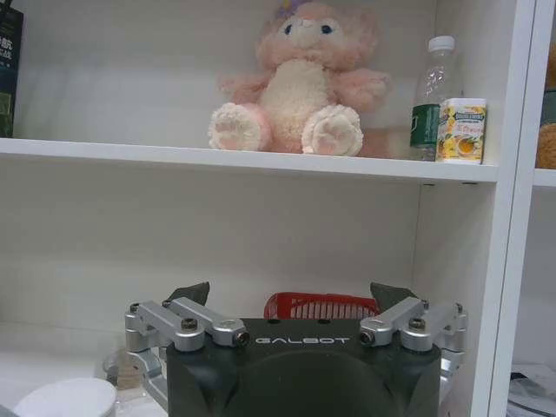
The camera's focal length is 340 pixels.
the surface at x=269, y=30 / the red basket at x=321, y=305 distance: 18.8 inches
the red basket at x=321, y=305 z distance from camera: 24.5 inches
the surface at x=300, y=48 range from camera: 19.4 inches
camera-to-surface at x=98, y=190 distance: 25.6 inches
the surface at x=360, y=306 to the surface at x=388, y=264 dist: 3.6 inches
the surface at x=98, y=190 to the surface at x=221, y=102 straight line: 11.4 inches
